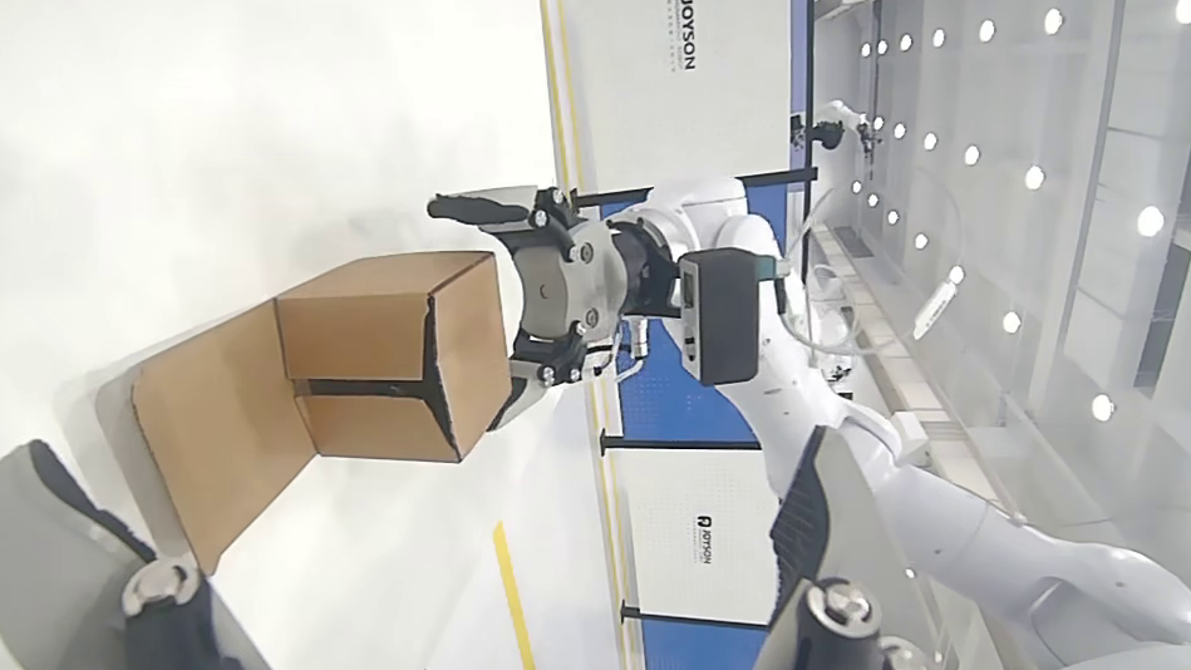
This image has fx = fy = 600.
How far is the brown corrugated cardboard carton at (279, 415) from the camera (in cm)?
26.3
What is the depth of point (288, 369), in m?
0.266
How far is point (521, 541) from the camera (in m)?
2.369
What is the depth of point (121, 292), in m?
0.192
